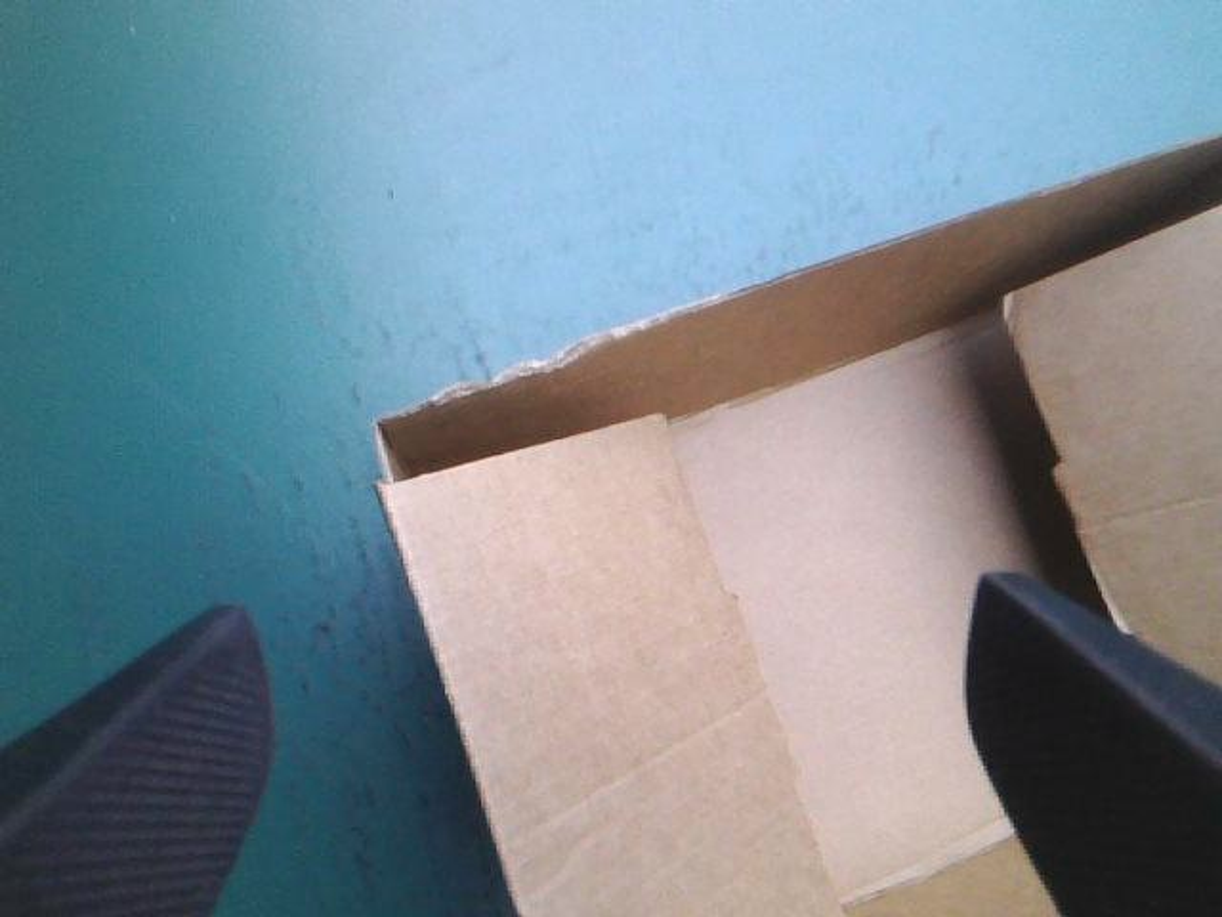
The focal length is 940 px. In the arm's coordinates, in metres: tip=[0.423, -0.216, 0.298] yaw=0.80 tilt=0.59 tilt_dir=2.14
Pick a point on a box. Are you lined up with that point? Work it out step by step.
Box: pixel (573, 629)
Spot straight below the gripper: (542, 638)
Error right in the image ≈ 0.009 m
Error up in the image ≈ 0.001 m
Image right, in the arm's axes = (cos(yaw), sin(yaw)) = (cos(0.80), sin(0.80)) = (0.697, 0.717)
Image up, in the arm's axes = (-sin(yaw), cos(yaw)) = (-0.717, 0.697)
Move = error right × image right + error up × image up = 0.009 × (0.697, 0.717) + 0.001 × (-0.717, 0.697) = (0.006, 0.007) m
Goal = tip + move = (0.423, -0.216) + (0.006, 0.007) = (0.429, -0.209) m
Length of the move = √(0.006² + 0.007²) = 0.009 m
Lined up (within 0.02 m)? 0.009 < 0.02, so yes
